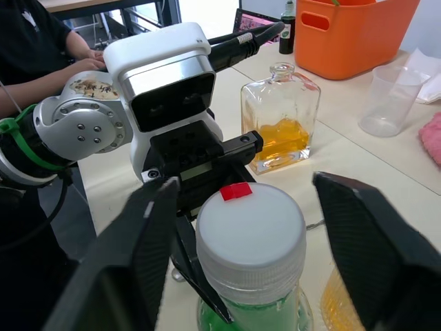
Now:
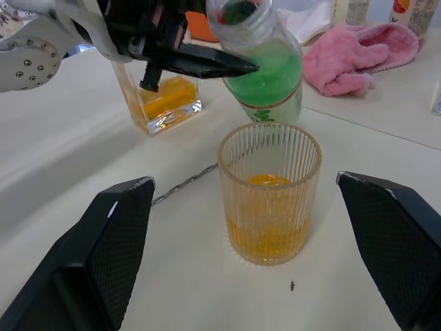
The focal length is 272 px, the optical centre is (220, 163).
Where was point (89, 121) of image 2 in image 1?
hidden
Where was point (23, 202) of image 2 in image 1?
hidden
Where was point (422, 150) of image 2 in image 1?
out of view
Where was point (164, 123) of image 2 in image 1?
[270, 164]
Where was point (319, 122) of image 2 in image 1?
[435, 206]
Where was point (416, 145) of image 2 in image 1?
out of view
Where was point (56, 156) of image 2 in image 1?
hidden
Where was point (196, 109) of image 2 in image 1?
[302, 156]
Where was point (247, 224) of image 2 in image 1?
[352, 318]
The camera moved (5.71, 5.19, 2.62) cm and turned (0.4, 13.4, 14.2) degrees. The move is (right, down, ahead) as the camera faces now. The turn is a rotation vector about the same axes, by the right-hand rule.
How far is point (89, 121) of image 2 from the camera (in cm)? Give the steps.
In image 1: hidden, so can't triangulate
Depth ≈ 41.0 cm
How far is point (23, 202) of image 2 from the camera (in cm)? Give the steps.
In image 1: hidden, so can't triangulate
Depth ≈ 29.4 cm
